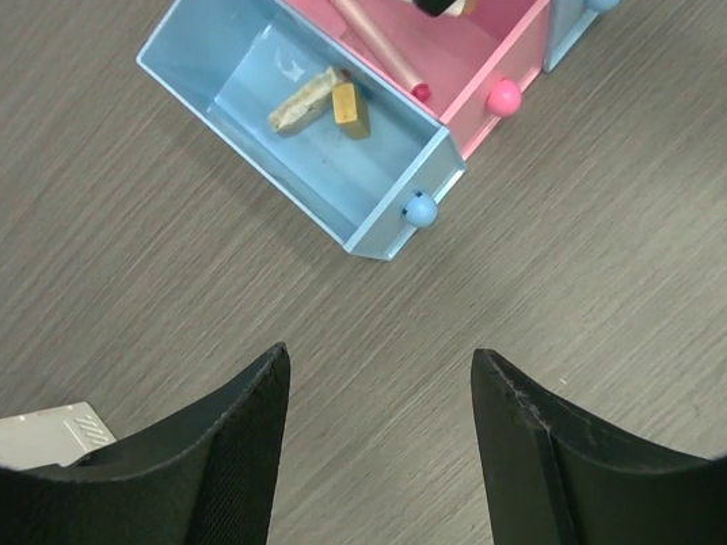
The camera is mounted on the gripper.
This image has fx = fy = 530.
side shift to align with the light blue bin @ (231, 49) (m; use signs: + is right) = -0.099
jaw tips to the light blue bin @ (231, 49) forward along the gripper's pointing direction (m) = 0.250
